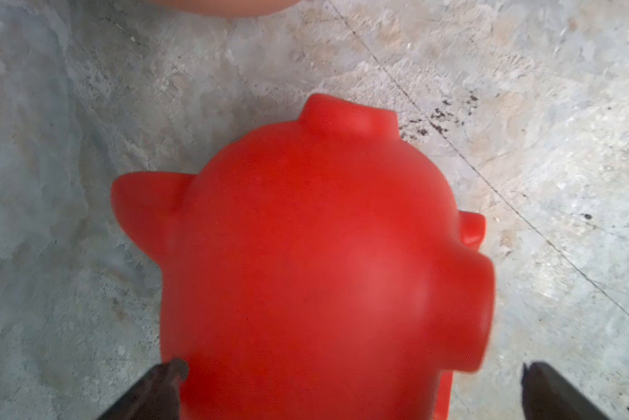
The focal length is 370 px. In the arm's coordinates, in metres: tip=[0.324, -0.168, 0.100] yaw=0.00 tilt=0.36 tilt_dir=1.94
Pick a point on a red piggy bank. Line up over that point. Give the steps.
Red piggy bank: at (329, 300)
Spot straight below the gripper: (349, 376)
Error right in the picture ~ -0.004 m
Error up in the picture ~ 0.022 m
Picture right, in the arm's axes = (cos(yaw), sin(yaw)) = (cos(0.00), sin(0.00)) = (1.000, 0.000)
Picture up, in the arm's axes = (-sin(yaw), cos(yaw)) = (0.000, 1.000)
Move = error right * picture right + error up * picture up = -0.004 * (1.000, 0.000) + 0.022 * (0.000, 1.000) = (-0.004, 0.022) m
Target = tip + move = (0.324, -0.168) + (-0.004, 0.022) = (0.320, -0.146) m
Length of the move = sqrt((-0.004)**2 + 0.022**2) = 0.022 m
Lined up to begin with (within 0.02 m)? 0.022 >= 0.02, so no
